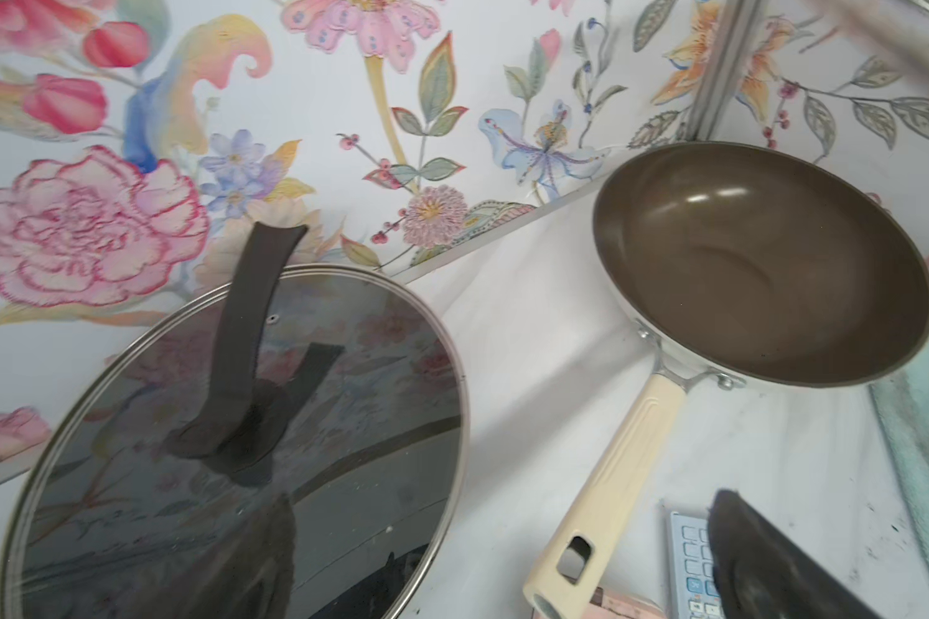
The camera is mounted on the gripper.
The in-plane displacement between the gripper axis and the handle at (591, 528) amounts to 2 in to the right and 5 in down.
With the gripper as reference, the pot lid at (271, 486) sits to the left.
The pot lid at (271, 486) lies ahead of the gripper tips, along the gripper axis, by 6 in.
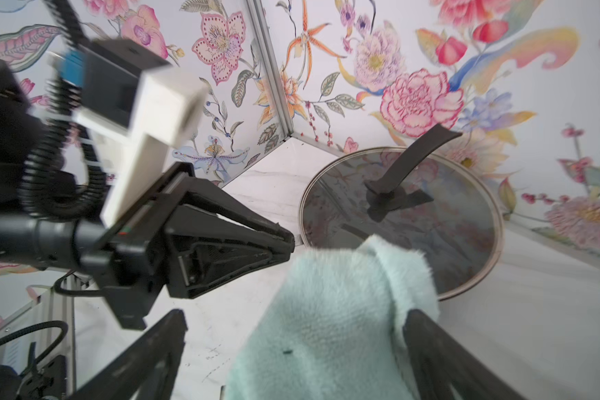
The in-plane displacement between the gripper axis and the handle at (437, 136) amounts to 8 in to the right and 0 in up.
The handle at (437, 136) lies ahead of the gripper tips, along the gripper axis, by 11 in.
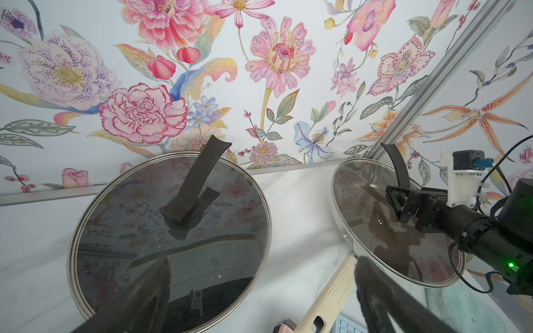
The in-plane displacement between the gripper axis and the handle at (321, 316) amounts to 3 in to the right and 7 in down.
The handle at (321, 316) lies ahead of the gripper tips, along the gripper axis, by 3 in.
